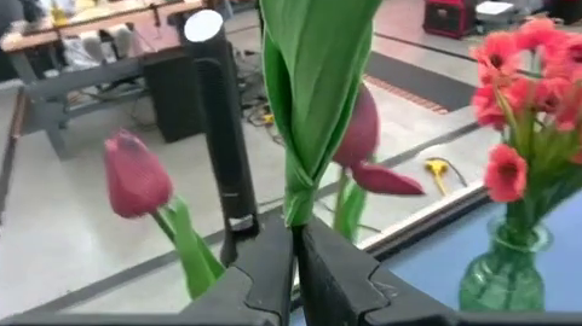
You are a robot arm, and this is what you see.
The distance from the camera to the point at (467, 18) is 3.71 meters.
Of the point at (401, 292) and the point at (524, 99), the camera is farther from the point at (524, 99).
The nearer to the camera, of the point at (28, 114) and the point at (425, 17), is the point at (28, 114).
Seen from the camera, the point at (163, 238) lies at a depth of 1.86 meters.
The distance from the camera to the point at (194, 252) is 0.20 meters.
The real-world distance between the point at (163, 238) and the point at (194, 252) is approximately 1.78 meters.
